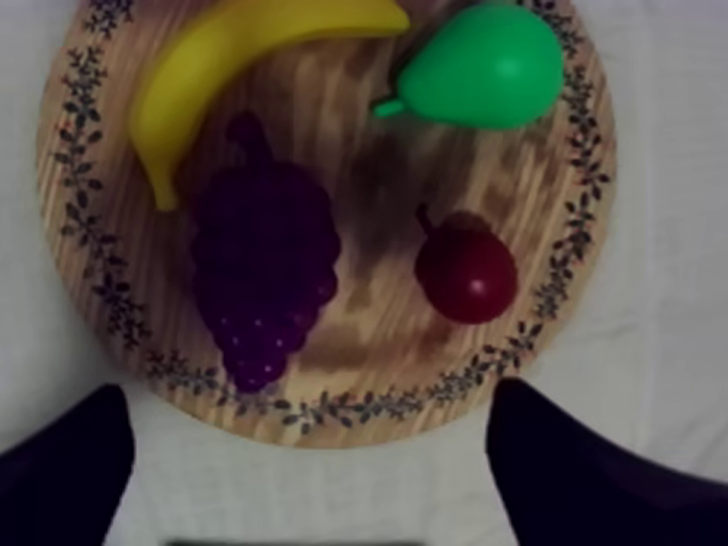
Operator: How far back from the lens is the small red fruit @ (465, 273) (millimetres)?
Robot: The depth is 256 millimetres.
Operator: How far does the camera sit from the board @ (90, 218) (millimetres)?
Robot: It's 249 millimetres away.
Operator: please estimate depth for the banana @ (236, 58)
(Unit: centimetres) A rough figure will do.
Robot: The depth is 22 centimetres.
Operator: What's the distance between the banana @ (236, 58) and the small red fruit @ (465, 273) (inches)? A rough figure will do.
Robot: I'd say 6 inches.
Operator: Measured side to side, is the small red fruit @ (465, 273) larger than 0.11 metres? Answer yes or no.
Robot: no
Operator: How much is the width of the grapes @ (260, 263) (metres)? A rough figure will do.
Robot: I'd estimate 0.06 metres.
